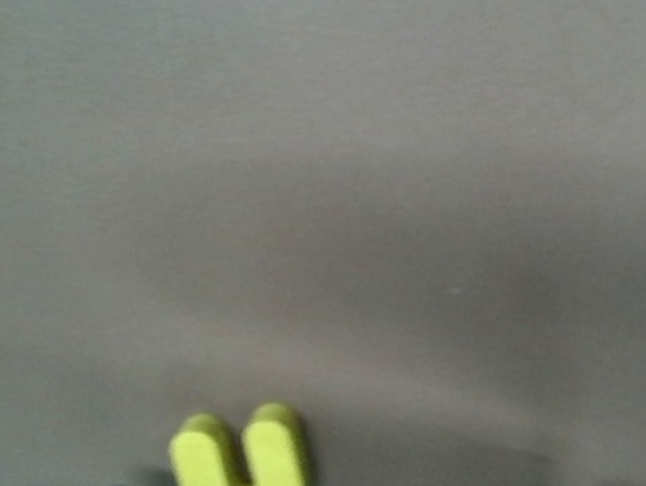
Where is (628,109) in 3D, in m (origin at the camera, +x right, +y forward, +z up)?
(0.054, 0.132, 0.024)

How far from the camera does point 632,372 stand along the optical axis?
0.472ft

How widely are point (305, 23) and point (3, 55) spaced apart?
5.5cm

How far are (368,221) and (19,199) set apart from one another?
6.5 cm

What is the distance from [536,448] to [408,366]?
31mm

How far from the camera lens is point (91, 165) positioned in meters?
0.148

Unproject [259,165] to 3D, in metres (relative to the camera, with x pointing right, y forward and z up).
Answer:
(-0.011, 0.144, 0.014)

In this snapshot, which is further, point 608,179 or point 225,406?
point 225,406

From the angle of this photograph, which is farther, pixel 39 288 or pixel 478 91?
pixel 39 288

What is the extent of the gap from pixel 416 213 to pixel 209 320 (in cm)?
4.5

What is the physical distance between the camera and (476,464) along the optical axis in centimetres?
15.3

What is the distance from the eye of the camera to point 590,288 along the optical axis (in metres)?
0.141

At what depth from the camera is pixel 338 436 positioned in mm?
156

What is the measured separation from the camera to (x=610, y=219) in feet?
0.450

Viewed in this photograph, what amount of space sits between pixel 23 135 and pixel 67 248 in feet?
0.072

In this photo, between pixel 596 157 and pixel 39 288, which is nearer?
pixel 596 157

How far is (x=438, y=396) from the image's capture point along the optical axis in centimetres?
15.1

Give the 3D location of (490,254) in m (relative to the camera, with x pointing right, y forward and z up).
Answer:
(0.031, 0.142, -0.002)

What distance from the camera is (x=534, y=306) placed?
0.143 metres

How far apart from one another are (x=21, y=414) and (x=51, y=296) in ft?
0.087

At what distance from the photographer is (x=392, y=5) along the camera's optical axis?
0.133m
